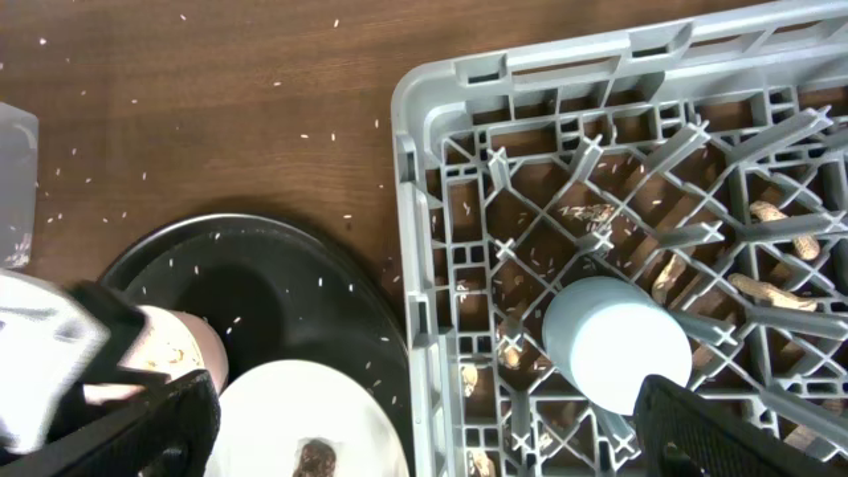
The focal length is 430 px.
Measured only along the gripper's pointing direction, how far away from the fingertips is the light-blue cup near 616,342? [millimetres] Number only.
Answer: 98
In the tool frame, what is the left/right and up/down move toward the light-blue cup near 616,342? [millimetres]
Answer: 96 to the right, 62 down
